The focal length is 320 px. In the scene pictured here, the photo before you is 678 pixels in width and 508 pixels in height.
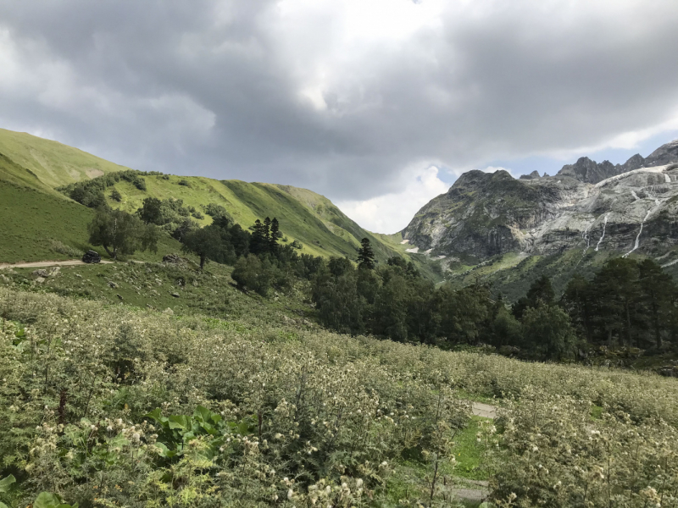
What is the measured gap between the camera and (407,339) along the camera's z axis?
60.6 m

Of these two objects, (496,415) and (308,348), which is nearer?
(496,415)

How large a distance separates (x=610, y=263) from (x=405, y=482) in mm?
67067

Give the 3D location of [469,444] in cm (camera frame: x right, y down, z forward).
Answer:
(464, 679, 1152)

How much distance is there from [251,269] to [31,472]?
5686 cm

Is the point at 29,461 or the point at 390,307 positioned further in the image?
the point at 390,307

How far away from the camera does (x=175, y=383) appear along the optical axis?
8805 millimetres

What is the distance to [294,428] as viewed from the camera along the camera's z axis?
6953 millimetres

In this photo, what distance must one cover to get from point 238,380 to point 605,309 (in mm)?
68293

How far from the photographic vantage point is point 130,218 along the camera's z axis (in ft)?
185

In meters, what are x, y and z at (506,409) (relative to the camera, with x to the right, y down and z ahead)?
(6.04, 5.61, 11.66)

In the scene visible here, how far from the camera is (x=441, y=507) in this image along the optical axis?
5.01 metres

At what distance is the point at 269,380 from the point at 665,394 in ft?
72.5

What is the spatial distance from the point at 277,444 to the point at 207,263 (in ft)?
235

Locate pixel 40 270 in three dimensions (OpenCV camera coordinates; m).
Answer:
(-32.03, 1.77, 34.62)

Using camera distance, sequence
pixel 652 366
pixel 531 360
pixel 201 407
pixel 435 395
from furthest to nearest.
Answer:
pixel 531 360, pixel 652 366, pixel 435 395, pixel 201 407

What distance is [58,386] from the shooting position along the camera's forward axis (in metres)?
7.77

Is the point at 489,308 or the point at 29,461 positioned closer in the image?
the point at 29,461

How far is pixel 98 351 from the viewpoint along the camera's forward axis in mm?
8680

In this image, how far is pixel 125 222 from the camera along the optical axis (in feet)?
178

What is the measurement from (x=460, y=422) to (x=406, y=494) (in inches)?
192

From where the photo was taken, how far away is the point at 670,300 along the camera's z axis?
5078 centimetres

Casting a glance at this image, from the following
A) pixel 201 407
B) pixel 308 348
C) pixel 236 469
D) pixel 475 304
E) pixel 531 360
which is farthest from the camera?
pixel 475 304
